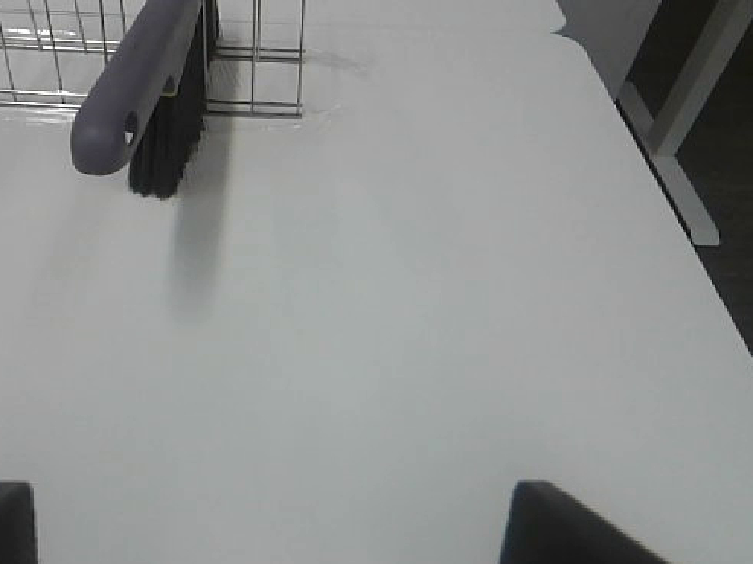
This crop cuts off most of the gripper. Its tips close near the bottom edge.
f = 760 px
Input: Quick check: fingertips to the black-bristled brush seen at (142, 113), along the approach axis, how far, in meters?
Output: 0.296 m.
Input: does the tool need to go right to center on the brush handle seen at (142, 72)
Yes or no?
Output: No.
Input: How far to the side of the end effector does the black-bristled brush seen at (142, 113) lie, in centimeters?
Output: Left: 5.7 cm.
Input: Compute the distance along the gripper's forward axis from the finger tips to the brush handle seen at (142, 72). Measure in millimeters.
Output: 311 mm.
